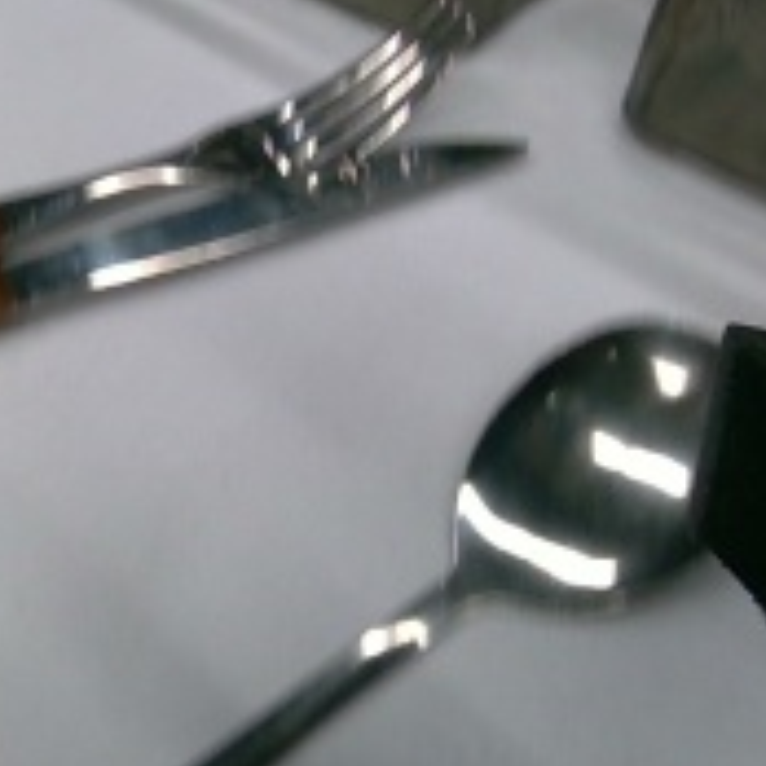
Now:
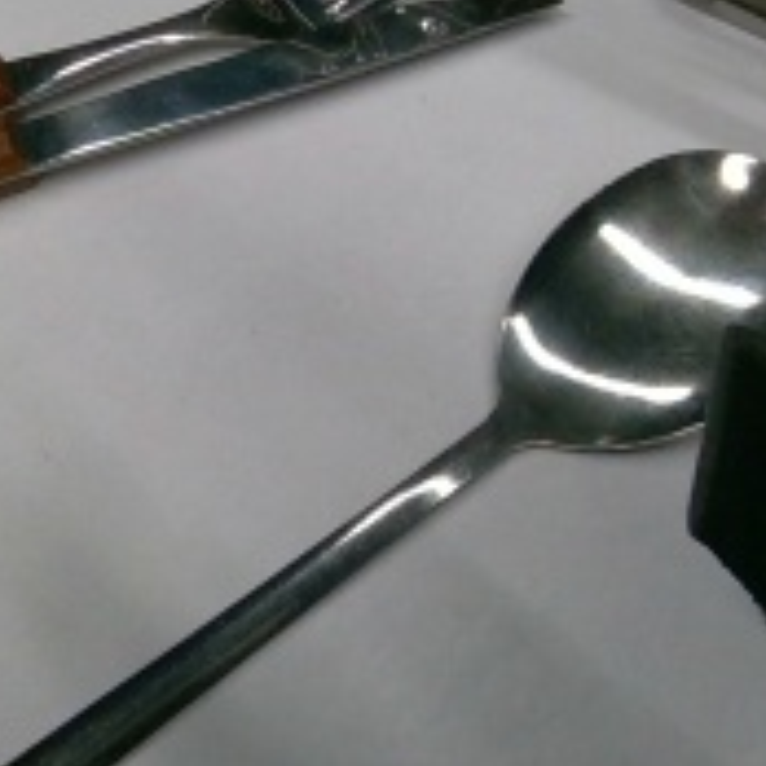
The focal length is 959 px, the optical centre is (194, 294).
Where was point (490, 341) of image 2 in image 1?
[449, 499]
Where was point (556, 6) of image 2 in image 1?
[521, 153]
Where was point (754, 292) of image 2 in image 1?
[699, 463]
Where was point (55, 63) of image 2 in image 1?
[40, 202]
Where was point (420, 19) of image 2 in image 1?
[396, 160]
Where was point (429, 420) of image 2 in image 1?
[391, 570]
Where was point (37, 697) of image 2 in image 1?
out of view
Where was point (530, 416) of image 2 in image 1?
[486, 576]
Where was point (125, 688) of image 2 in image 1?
out of view
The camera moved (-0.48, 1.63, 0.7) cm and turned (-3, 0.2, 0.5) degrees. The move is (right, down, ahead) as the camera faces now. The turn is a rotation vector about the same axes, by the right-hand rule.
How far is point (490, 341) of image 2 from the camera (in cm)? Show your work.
In image 1: (449, 499)
Lens distortion: small
With the camera's turn undone = (449, 499) rotated by (3, -0.2, -0.5) degrees = (445, 445)
Shift in y = 445 - 341 = 104 px
Pixels from centre = 445 - 294 = 151 px
Depth = (focal length · move down - pixels from centre · move ahead) / shift = (959 · 1.63 - 151 · 0.7) / 104 = (1563.17 - 105.7) / 104 = 1457.47 / 104 = 14.0 cm
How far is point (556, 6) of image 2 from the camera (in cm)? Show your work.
In image 1: (521, 153)
Lens distortion: small
With the camera's turn undone = (521, 153) rotated by (3, -0.2, -0.5) degrees = (519, 99)
Shift in y = 99 - 6 = 93 px
Pixels from centre = 99 - 294 = -195 px
Depth = (focal length · move down - pixels from centre · move ahead) / shift = (959 · 1.63 - (-195) · 0.7) / 93 = (1563.17 - (-136.5)) / 93 = 1699.67 / 93 = 18.3 cm
